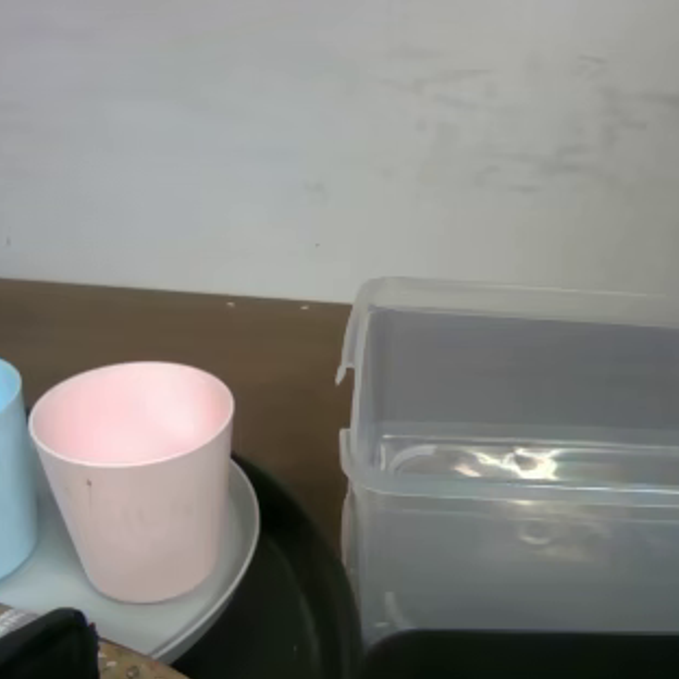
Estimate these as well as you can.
Suppose the image is cut in two down the middle and only the right piece is saved. Is the cups at pixel (133, 479) in the saved piece?
A) no
B) yes
A) no
In a list sorted by increasing x-coordinate, would an object exactly at the image centre come after or before the cups at pixel (133, 479)?
A) before
B) after
B) after
